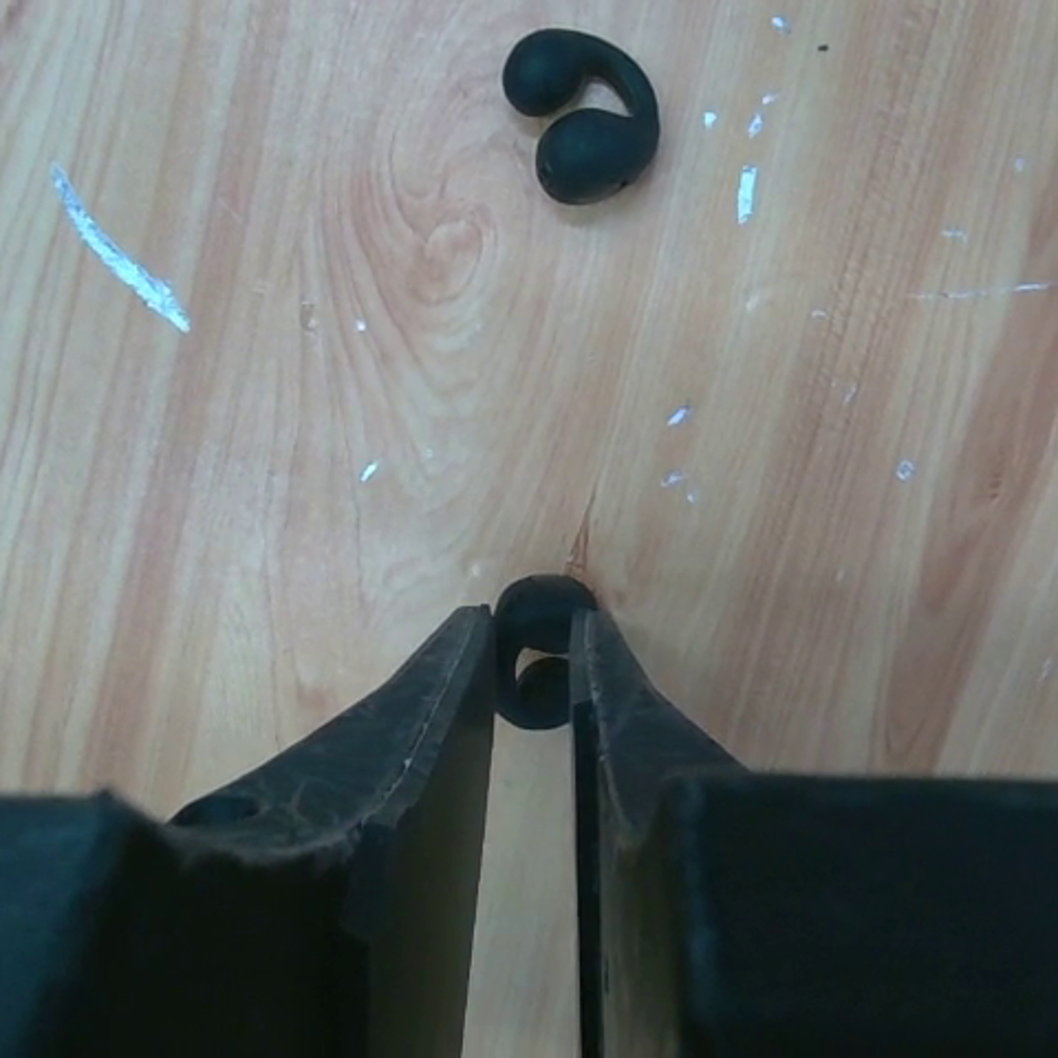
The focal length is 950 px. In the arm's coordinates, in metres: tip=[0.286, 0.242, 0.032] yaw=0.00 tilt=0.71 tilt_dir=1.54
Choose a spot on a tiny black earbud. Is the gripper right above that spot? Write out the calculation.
Tiny black earbud: at (594, 144)
Spot straight below the gripper: (525, 623)
Error right in the image ≈ 0.012 m
Error up in the image ≈ 0.075 m
Image right, in the arm's axes = (cos(yaw), sin(yaw)) = (cos(0.00), sin(0.00)) = (1.000, 0.000)
Image up, in the arm's axes = (-sin(yaw), cos(yaw)) = (0.000, 1.000)
Move = error right × image right + error up × image up = 0.012 × (1.000, 0.000) + 0.075 × (0.000, 1.000) = (0.012, 0.075) m
Goal = tip + move = (0.286, 0.242) + (0.012, 0.075) = (0.298, 0.317) m
Length of the move = √(0.012² + 0.075²) = 0.076 m
Lined up (within 0.02 m)? 0.076 ≥ 0.02, so no
